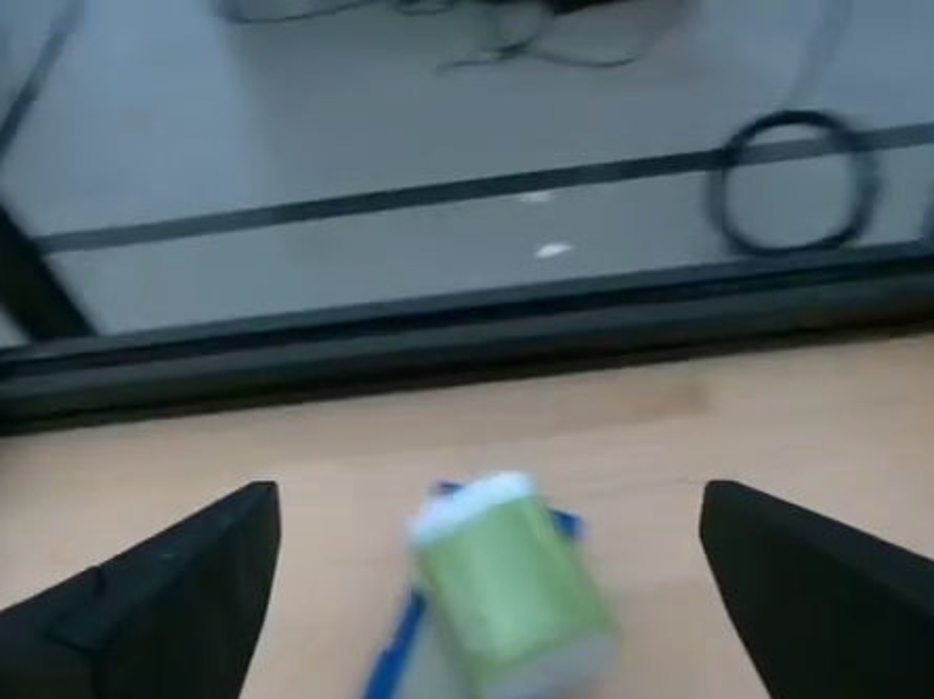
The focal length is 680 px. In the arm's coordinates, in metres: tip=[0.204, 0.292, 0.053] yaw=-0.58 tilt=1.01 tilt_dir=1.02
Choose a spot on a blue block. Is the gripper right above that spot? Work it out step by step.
Blue block: at (387, 693)
Where the gripper would land: (486, 550)
Error right in the image ≈ -0.021 m
Error up in the image ≈ -0.016 m
Image right, in the arm's axes = (cos(yaw), sin(yaw)) = (cos(-0.58), sin(-0.58)) = (0.836, -0.548)
Image up, in the arm's axes = (-sin(yaw), cos(yaw)) = (0.548, 0.836)
Move = error right · image right + error up · image up = -0.021 · (0.836, -0.548) + (-0.016) · (0.548, 0.836) = (-0.026, -0.002) m
Target = tip + move = (0.204, 0.292) + (-0.026, -0.002) = (0.178, 0.290) m
Distance to move = √((-0.026)² + (-0.002)²) = 0.026 m
Lined up (within 0.02 m)? 0.026 ≥ 0.02, so no
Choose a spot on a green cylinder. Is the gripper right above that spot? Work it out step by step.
Green cylinder: at (515, 605)
Where the gripper would land: (486, 550)
Error right in the image ≈ 0.004 m
Error up in the image ≈ -0.010 m
Image right, in the arm's axes = (cos(yaw), sin(yaw)) = (cos(-0.58), sin(-0.58)) = (0.836, -0.548)
Image up, in the arm's axes = (-sin(yaw), cos(yaw)) = (0.548, 0.836)
Move = error right · image right + error up · image up = 0.004 · (0.836, -0.548) + (-0.010) · (0.548, 0.836) = (-0.002, -0.011) m
Target = tip + move = (0.204, 0.292) + (-0.002, -0.011) = (0.202, 0.281) m
Distance to move = √((-0.002)² + (-0.011)²) = 0.011 m
Lined up (within 0.02 m)? 0.011 < 0.02, so yes
